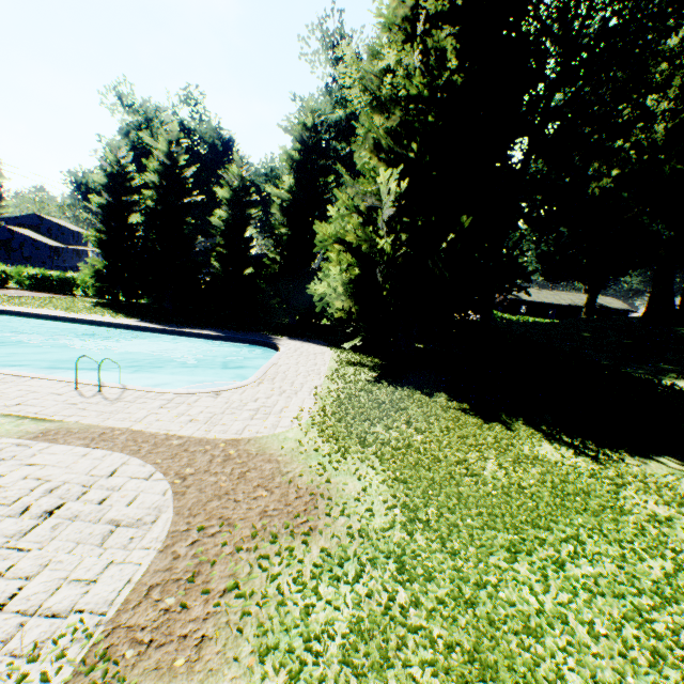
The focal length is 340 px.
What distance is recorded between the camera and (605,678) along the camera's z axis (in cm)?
372

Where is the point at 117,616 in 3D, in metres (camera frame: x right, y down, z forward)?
(-2.50, 3.04, 3.80)

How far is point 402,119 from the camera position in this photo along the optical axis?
15484 millimetres

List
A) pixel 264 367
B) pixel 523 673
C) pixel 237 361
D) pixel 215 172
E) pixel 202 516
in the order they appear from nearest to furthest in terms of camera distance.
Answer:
pixel 523 673 → pixel 202 516 → pixel 264 367 → pixel 237 361 → pixel 215 172

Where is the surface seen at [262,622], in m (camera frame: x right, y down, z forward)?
(-0.90, 3.16, 3.85)

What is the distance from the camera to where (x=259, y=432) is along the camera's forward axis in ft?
28.0

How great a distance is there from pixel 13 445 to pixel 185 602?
5555 mm

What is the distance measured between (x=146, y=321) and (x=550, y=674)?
23947 millimetres

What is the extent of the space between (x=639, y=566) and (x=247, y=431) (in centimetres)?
782

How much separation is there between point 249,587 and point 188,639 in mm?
831

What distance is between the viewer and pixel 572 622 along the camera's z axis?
172 inches

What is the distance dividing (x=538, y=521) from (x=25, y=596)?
7571 mm

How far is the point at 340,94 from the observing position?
31078mm

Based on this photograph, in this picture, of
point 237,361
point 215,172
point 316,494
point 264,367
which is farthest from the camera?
point 215,172

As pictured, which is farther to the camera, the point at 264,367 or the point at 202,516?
the point at 264,367

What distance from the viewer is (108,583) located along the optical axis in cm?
417

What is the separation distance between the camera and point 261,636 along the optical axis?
376 cm

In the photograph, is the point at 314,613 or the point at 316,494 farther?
the point at 316,494

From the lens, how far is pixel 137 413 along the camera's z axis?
881 cm

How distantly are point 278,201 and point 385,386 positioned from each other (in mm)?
19963

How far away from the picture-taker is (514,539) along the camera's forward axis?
5.69m

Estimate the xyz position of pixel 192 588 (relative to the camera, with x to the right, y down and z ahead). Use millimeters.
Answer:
(-1843, 3044, 4227)

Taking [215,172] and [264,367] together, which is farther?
[215,172]
